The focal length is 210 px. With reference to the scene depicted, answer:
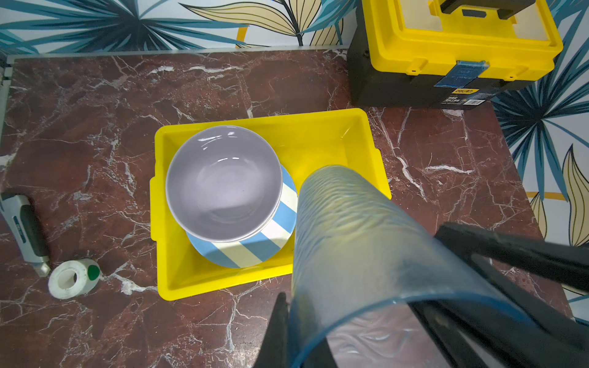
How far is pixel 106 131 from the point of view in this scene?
0.416 m

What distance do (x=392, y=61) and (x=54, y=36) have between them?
67.4 cm

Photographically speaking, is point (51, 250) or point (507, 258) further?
point (51, 250)

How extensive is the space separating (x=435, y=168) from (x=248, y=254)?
0.459 meters

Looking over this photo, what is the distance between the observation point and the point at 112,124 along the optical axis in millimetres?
421

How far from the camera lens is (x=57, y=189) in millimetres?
381

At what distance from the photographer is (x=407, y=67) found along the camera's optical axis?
0.364 m

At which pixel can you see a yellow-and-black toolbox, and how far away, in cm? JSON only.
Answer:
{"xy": [446, 47], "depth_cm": 34.5}

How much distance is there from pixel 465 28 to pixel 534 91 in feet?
1.145

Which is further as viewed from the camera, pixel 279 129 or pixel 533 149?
pixel 533 149

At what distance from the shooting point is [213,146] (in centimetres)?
31.1

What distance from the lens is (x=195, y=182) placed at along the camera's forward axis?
308 mm

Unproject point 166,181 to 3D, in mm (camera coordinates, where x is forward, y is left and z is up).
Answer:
(268, 167, 3)

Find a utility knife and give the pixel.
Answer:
[24, 226]

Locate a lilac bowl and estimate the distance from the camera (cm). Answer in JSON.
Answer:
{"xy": [223, 182], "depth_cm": 33.4}

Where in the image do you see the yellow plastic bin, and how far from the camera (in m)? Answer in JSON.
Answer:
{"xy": [325, 149], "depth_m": 0.459}

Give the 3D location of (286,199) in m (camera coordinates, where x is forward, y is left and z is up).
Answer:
(0.388, 0.016, -0.028)

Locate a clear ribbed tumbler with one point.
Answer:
(367, 229)

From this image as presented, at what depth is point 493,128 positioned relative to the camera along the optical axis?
539 millimetres

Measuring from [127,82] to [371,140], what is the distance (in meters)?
0.521

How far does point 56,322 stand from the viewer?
0.337 metres

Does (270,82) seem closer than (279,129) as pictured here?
No

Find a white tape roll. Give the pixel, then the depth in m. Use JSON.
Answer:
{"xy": [71, 278], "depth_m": 0.341}
